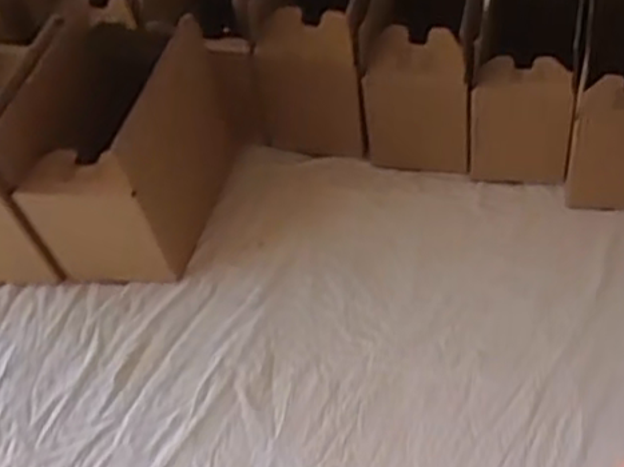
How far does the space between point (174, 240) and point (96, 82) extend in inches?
7.09

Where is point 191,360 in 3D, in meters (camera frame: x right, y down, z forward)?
(-0.108, 0.123, 0.811)

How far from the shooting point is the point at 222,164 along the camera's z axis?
940 mm

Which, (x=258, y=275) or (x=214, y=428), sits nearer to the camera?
(x=214, y=428)

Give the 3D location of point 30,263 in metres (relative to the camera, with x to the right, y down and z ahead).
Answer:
(-0.260, 0.033, 0.867)

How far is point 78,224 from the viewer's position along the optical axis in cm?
81.0

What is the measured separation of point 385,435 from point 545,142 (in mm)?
361

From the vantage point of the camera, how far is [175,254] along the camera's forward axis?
0.849 meters

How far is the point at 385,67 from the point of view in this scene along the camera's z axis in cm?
83.1

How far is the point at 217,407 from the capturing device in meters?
0.760

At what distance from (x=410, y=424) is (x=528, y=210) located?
11.26 inches

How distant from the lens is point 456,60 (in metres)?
0.827

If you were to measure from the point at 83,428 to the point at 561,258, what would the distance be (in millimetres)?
480

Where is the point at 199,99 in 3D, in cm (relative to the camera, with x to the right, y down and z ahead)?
(-10.4, -13.3, 88.0)

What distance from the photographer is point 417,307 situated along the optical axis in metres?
0.795

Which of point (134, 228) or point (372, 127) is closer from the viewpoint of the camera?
point (134, 228)

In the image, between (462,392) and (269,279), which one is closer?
(462,392)

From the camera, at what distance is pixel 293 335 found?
2.615ft

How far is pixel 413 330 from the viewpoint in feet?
2.561

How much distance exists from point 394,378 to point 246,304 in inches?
6.63

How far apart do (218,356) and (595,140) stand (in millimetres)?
420
